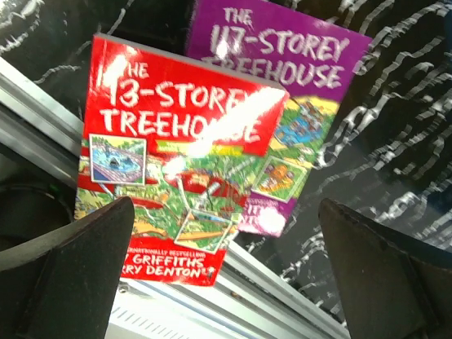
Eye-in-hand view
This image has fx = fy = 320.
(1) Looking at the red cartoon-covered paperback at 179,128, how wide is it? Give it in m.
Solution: about 0.128 m
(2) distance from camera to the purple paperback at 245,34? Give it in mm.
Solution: about 218 mm
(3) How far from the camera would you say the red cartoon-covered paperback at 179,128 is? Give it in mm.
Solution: about 221 mm
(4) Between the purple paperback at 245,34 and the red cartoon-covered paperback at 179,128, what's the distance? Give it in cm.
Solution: about 7.9 cm
